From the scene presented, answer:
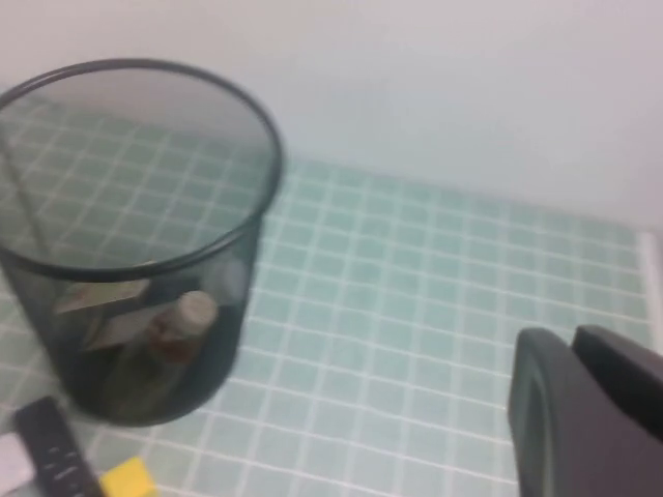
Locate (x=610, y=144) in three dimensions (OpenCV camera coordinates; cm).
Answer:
(32.6, -13.7, 73.5)

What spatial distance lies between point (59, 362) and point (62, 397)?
120 millimetres

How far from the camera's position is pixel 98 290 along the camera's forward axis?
417 millimetres

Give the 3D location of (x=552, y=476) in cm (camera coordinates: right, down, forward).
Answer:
(2.6, 2.6, 7.5)

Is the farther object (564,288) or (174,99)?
(564,288)

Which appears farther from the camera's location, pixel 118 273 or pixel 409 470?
pixel 409 470

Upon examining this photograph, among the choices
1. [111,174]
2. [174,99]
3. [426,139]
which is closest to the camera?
[174,99]

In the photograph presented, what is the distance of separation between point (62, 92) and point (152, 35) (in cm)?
27.3

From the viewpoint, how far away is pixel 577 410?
88 millimetres

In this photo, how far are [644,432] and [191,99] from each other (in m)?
0.484

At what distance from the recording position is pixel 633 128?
28.08 inches

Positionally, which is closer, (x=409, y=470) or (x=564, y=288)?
(x=409, y=470)

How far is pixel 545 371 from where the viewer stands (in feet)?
0.325

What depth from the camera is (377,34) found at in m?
0.684

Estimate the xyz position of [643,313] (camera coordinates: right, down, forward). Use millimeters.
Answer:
(382, 62, 771)

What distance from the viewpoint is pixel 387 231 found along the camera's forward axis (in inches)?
32.48

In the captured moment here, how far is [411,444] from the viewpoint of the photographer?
0.633 m

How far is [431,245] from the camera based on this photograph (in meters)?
0.814

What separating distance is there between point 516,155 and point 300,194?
283 millimetres

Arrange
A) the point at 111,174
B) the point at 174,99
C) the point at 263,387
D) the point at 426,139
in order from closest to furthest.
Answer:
the point at 174,99 → the point at 111,174 → the point at 263,387 → the point at 426,139

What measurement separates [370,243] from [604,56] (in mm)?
335

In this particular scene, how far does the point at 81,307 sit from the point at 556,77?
21.14 inches

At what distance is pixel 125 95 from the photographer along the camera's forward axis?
1.693ft
